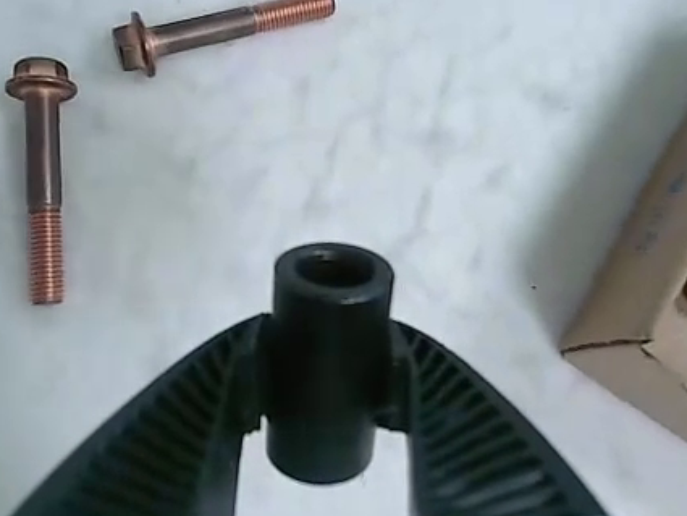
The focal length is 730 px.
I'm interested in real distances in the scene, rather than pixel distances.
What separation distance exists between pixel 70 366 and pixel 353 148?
0.365ft

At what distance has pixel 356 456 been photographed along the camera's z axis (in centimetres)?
13.0

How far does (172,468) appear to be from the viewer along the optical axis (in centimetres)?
9.4

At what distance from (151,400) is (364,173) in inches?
5.83

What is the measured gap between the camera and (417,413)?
10.5cm

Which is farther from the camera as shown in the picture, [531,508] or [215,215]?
[215,215]

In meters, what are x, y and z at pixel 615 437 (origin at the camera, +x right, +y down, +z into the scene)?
(0.087, 0.058, 0.236)

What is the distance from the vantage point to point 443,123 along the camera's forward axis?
251 mm

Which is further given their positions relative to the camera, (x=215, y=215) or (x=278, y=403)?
(x=215, y=215)

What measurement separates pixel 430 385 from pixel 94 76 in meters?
0.18

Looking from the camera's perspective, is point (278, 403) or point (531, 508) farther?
point (278, 403)

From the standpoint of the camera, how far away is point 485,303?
0.785ft

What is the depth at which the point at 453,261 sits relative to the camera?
9.48 inches

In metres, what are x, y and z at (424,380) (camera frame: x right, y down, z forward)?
(0.013, 0.019, 0.113)

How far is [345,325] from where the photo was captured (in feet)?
0.38

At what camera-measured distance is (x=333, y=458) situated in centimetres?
12.8

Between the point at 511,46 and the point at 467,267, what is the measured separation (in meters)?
0.09

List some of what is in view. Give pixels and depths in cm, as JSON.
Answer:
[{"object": "black sleeve", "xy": [332, 317], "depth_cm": 11.4}]
